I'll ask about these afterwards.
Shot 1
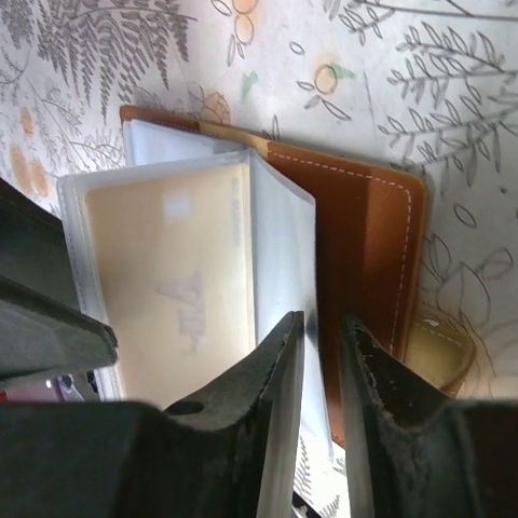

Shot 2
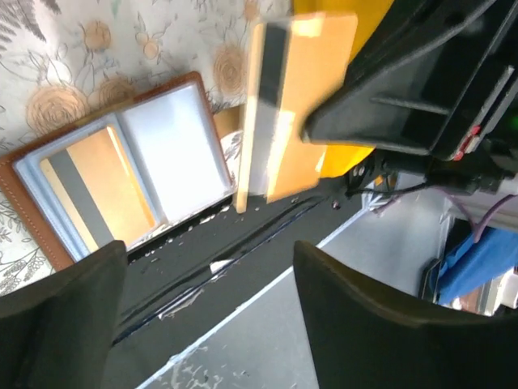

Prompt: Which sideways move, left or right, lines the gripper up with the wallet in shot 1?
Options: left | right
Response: right

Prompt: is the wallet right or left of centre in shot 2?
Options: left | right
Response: left

